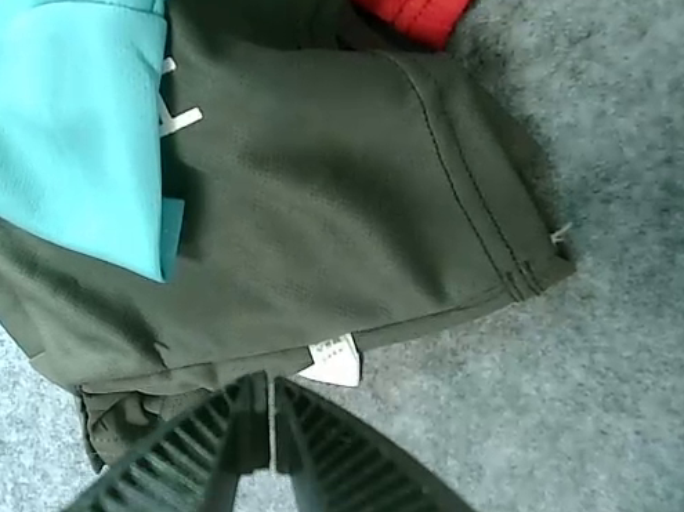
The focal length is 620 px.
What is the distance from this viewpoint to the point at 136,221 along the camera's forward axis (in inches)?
6.79

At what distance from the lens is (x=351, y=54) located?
0.569 feet

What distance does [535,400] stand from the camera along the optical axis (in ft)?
0.68

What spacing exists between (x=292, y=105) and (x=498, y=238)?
75 millimetres

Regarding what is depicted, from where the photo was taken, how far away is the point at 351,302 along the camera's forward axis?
19.9cm

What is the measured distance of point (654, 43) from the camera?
7.78 inches

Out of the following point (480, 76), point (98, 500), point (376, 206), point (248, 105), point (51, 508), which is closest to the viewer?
point (98, 500)

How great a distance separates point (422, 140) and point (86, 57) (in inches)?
3.64

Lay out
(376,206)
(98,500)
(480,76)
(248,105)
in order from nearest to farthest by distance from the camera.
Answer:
(98,500) → (248,105) → (376,206) → (480,76)

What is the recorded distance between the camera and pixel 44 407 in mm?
286

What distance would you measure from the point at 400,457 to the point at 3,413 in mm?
264

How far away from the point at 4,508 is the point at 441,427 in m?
0.23

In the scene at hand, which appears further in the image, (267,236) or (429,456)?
(429,456)

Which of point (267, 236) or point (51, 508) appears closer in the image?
point (267, 236)

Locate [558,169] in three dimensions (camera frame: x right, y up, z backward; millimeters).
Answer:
(69, 28, -206)

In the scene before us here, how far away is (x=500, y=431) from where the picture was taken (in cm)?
21.2

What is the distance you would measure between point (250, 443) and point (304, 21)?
0.400ft

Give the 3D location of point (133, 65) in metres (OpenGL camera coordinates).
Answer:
(-0.051, 0.046, -0.151)

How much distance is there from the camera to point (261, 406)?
0.405 ft

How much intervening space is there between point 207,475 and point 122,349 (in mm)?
140

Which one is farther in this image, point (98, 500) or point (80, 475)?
point (80, 475)

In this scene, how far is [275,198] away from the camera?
17.8cm

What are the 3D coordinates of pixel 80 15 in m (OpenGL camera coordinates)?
(-0.062, 0.057, -0.149)
